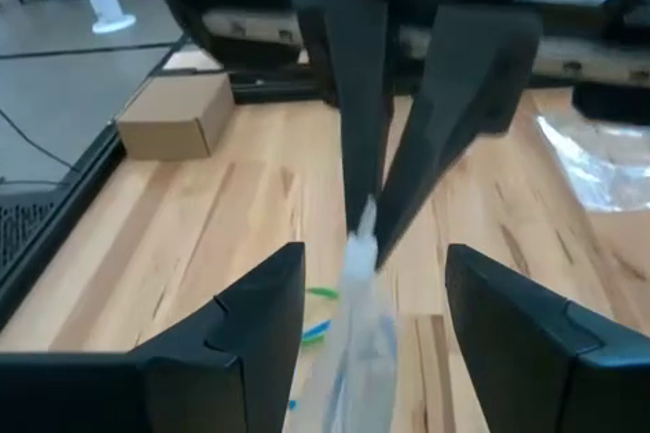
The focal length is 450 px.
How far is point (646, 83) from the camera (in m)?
0.145
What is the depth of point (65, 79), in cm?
249.1
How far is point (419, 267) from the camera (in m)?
0.367
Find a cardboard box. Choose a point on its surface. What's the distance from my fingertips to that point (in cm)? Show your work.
Where the fingertips would meet: pixel (378, 267), depth: about 11.0 cm
Cardboard box: pixel (173, 121), depth: about 49.0 cm
Ahead = object depth - fingertip depth = 49.0 - 11.0 = 38.0 cm
Right of the fingertips: about -19.1 cm
Down from the fingertips: about -9.4 cm
Distance = sqrt(ahead^2 + right^2 + down^2) = sqrt(38.0^2 + (-19.1)^2 + (-9.4)^2) = 43.6 cm
